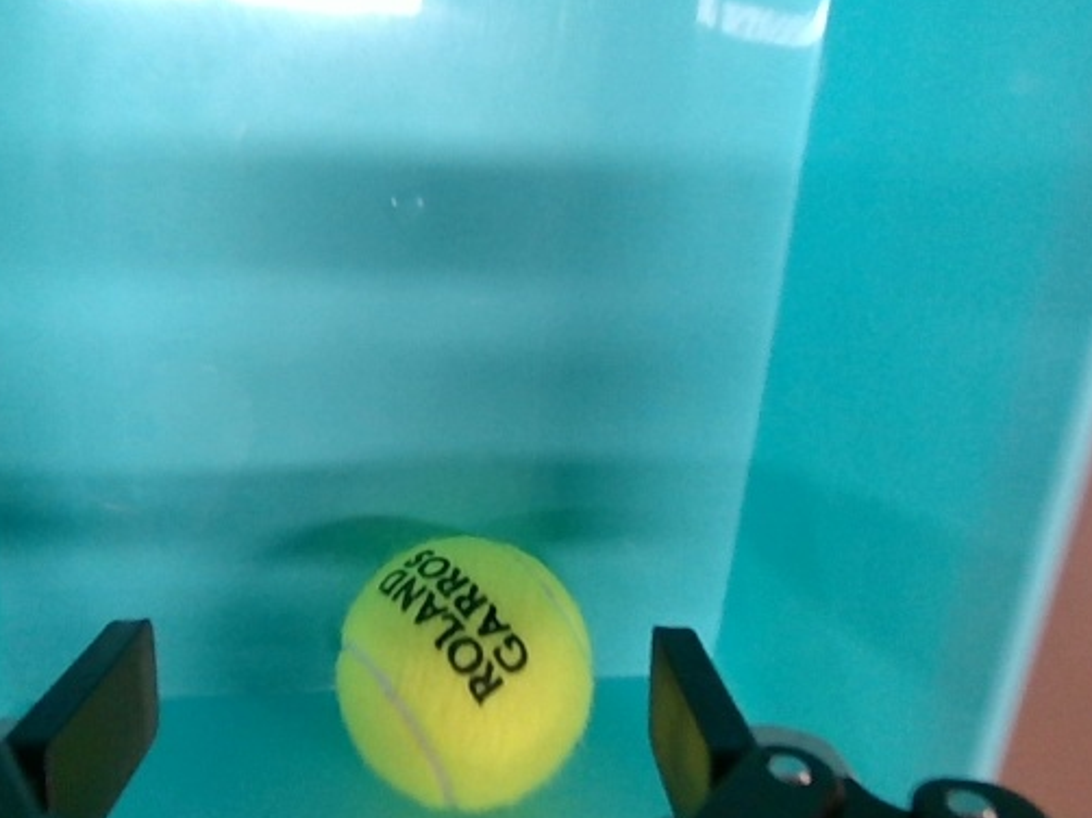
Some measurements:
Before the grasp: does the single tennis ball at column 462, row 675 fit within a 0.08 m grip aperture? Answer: yes
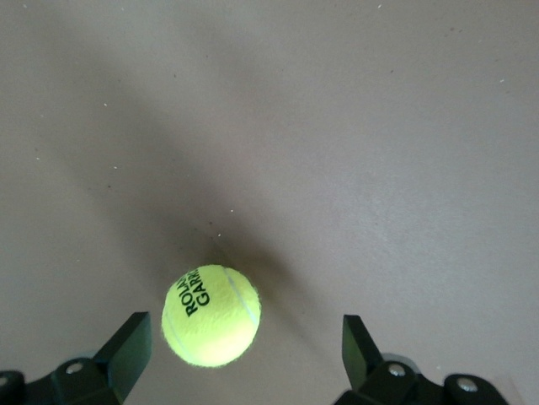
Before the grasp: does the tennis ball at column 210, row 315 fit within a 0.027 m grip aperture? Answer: no
